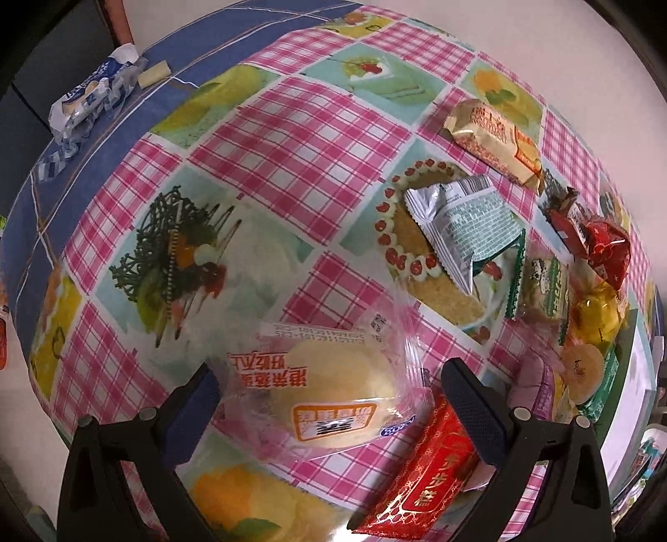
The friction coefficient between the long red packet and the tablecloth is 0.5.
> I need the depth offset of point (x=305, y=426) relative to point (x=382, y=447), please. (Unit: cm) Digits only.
-3.9
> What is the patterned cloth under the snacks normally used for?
It is used to cover and protect a table.
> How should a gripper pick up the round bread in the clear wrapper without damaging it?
Grip it gently with light force so the soft bread isn't squashed.
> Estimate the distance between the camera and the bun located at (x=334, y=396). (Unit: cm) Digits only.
8.5
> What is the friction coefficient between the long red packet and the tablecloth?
It is 0.5.
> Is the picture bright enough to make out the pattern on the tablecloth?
Yes, the lighting is good enough to see the pattern clearly.
